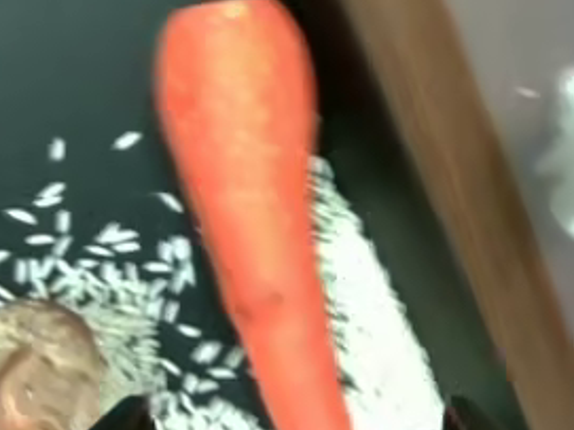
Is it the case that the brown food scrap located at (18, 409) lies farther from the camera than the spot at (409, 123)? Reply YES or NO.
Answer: NO
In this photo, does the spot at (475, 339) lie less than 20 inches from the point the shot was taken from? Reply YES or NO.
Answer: YES
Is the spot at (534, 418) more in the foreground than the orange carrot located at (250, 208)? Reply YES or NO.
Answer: NO
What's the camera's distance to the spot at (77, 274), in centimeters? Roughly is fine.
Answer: About 19 centimeters
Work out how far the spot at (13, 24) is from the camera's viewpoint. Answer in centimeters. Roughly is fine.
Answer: About 18 centimeters
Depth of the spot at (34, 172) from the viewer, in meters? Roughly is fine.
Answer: About 0.18 meters
